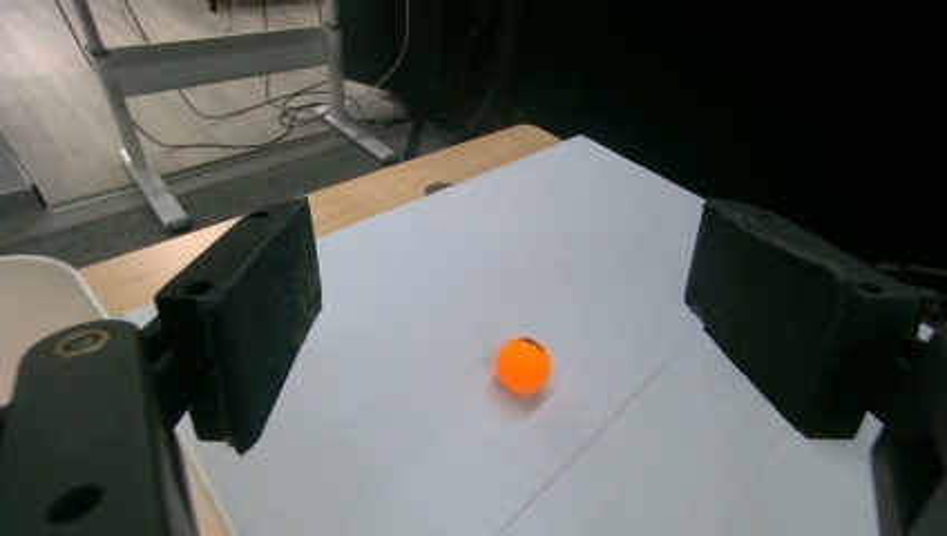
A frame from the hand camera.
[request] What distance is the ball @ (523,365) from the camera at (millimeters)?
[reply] 337 mm
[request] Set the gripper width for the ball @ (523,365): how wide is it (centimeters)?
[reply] 3.8 cm
